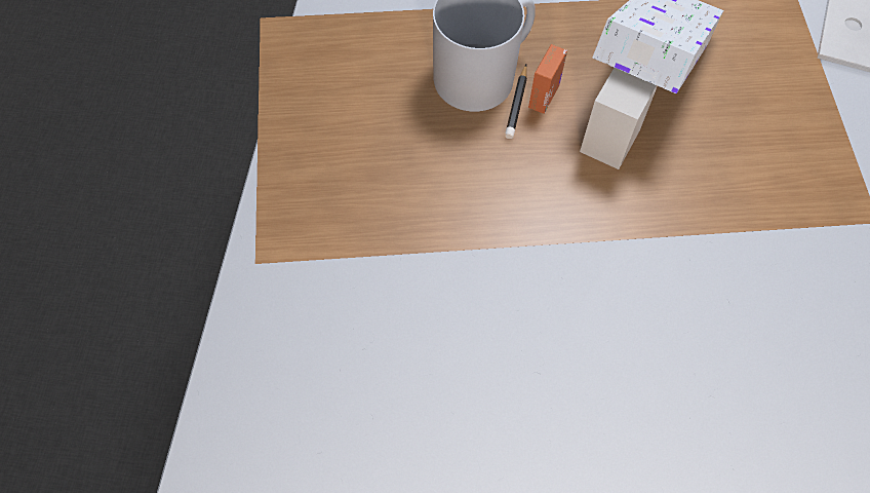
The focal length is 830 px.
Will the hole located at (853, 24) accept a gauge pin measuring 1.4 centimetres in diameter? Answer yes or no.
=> yes
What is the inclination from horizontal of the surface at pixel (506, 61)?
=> ~89°
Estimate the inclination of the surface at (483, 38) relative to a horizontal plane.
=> ~88°
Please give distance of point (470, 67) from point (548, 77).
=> ~8.9 centimetres
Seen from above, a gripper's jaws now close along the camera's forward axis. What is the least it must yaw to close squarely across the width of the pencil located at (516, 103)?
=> ~77°
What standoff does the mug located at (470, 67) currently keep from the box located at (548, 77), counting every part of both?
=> ~2.7 centimetres
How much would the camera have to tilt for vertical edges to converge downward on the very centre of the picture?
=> ~27°
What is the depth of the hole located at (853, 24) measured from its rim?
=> ~0.4 centimetres
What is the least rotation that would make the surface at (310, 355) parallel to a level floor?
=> ~0°
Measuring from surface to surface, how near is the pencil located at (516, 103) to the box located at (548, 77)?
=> ~0.9 centimetres
